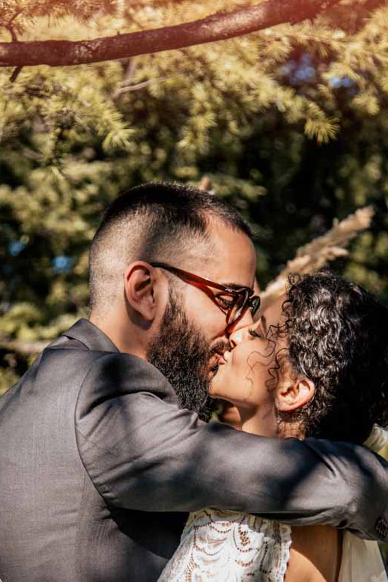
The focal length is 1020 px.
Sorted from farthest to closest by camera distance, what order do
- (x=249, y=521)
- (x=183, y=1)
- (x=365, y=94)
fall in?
(x=365, y=94) > (x=183, y=1) > (x=249, y=521)

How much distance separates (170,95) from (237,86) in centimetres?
56

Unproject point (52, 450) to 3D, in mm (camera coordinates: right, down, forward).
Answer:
(-257, 289, 1828)

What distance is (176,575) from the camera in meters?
1.69

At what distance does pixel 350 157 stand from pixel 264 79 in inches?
99.6

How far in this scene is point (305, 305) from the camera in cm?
199

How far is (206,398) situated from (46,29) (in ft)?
7.61

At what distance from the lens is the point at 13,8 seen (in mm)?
3434

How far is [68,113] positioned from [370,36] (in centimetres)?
141

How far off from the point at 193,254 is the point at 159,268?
85 mm

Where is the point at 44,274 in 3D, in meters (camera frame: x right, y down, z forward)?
(-1.04, -0.11, 7.11)

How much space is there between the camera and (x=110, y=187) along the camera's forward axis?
6.72 metres

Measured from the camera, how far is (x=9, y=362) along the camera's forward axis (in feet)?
19.5

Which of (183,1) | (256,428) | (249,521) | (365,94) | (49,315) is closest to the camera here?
(249,521)

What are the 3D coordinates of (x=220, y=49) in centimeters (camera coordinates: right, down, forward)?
(12, -104, 451)

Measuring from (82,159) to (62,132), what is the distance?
2.76 metres

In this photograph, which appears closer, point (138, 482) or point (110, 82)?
point (138, 482)

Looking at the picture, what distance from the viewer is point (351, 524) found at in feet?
5.79

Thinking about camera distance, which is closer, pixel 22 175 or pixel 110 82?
pixel 110 82

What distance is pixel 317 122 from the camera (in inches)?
184

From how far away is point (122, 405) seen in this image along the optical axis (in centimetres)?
181

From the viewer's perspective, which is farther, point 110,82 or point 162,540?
point 110,82

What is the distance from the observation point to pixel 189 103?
5.15m
